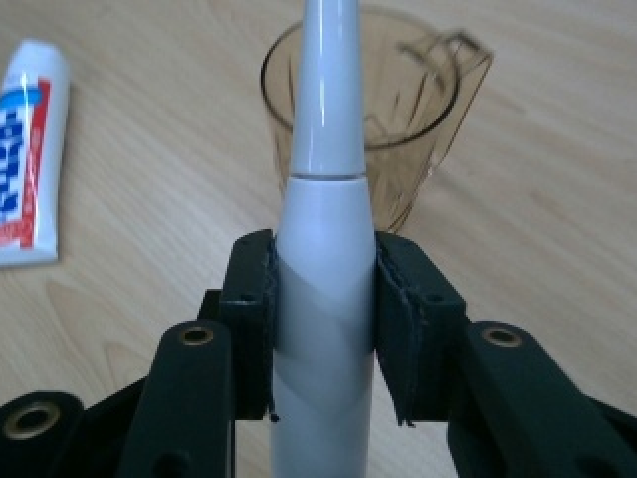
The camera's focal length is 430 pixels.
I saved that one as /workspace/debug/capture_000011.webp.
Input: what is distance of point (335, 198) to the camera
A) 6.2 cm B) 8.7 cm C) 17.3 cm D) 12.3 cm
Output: B)
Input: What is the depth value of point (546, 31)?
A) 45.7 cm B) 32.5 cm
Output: B)
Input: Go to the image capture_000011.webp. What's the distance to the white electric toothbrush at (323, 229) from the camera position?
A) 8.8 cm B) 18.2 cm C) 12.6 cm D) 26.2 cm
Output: A)
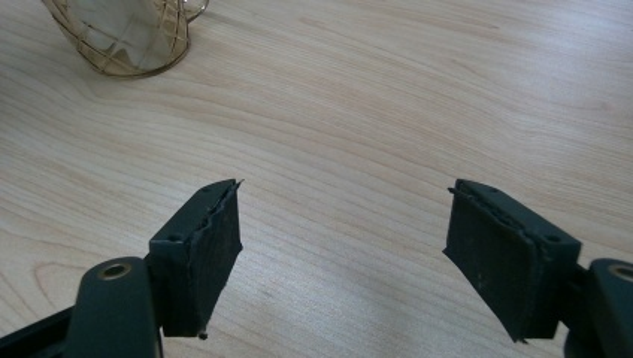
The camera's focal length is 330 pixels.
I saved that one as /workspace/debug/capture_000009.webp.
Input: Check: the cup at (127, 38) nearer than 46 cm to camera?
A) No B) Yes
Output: B)
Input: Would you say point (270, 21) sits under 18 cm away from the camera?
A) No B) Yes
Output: A)
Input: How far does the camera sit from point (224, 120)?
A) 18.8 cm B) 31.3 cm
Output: A)
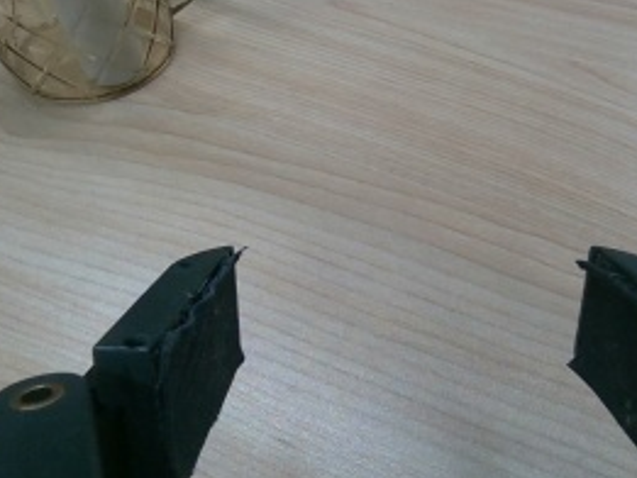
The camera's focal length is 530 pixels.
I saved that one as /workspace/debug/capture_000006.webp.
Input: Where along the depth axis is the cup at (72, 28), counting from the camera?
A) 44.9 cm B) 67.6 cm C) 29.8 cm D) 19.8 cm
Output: D)
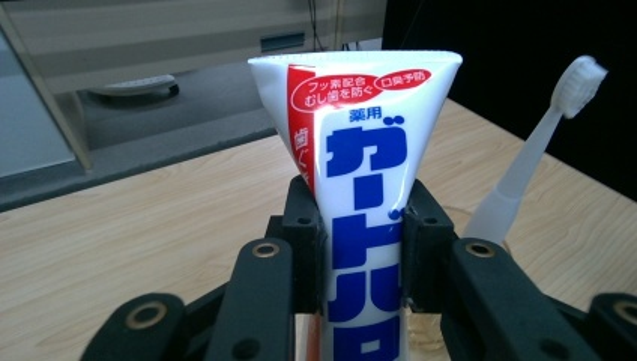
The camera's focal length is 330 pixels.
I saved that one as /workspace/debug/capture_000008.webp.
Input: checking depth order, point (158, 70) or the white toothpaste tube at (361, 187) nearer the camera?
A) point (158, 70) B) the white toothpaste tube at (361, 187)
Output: B)
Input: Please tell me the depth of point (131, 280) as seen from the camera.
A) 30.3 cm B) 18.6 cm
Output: A)
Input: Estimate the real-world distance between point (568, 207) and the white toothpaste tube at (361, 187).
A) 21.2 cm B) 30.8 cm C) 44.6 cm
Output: C)
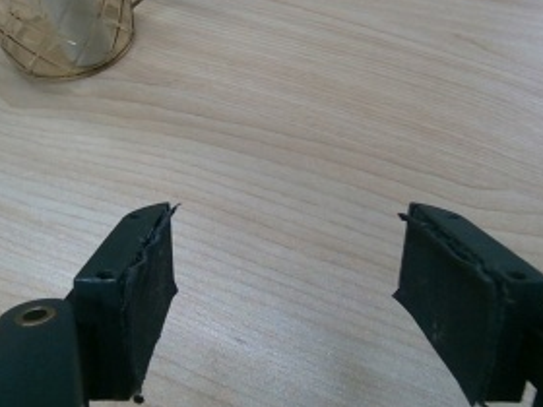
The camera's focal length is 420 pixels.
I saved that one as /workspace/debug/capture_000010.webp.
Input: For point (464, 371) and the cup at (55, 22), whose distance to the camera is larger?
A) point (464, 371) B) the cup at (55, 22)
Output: B)
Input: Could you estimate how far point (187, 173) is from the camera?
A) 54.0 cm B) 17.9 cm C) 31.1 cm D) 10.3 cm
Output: B)
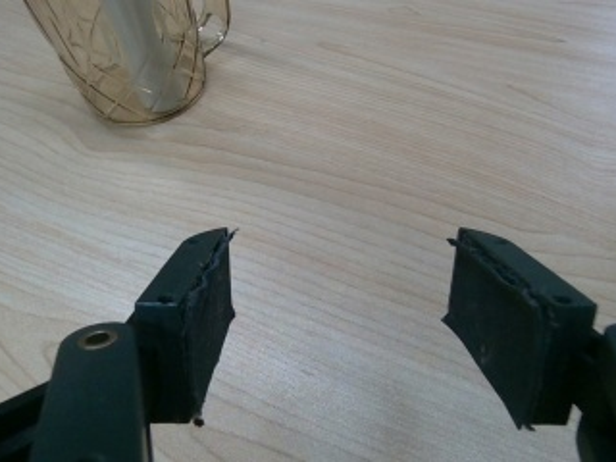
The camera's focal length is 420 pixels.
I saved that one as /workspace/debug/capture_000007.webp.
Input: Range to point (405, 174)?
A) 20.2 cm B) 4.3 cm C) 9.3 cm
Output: A)
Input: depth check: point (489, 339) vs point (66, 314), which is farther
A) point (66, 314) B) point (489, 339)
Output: A)
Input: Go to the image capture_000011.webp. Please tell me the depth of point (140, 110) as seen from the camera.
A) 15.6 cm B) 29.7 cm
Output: B)
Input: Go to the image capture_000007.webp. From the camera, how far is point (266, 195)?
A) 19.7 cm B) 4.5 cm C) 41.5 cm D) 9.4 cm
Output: A)
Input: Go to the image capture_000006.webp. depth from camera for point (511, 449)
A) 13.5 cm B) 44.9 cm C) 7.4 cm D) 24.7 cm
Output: A)
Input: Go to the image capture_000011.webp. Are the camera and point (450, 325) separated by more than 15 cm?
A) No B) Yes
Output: A)
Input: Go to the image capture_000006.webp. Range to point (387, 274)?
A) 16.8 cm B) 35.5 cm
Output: A)
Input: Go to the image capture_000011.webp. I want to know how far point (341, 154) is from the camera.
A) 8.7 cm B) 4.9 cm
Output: A)
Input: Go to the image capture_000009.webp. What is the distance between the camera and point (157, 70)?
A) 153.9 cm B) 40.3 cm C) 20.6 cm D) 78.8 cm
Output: C)
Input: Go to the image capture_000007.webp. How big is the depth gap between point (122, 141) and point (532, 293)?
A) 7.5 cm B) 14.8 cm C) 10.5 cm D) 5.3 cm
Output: B)
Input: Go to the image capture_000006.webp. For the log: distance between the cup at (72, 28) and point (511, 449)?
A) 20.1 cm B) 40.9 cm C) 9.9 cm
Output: A)
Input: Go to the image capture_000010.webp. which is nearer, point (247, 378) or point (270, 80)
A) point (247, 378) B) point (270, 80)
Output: A)
